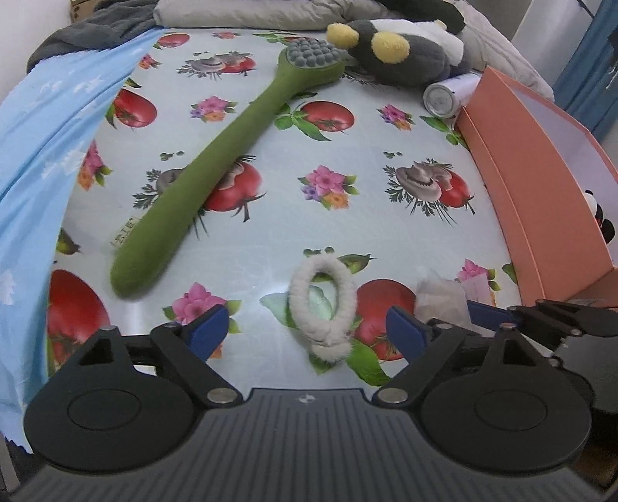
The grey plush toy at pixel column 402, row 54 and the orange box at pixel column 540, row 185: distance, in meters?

The distance is about 0.255 m.

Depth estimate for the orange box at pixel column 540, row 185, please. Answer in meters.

0.233 m.

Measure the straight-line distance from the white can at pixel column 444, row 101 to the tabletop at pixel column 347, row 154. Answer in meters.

I'd say 0.219 m.

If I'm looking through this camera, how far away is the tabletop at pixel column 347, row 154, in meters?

Its depth is about 0.314 m.

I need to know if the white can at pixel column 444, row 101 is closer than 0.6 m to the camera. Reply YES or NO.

YES

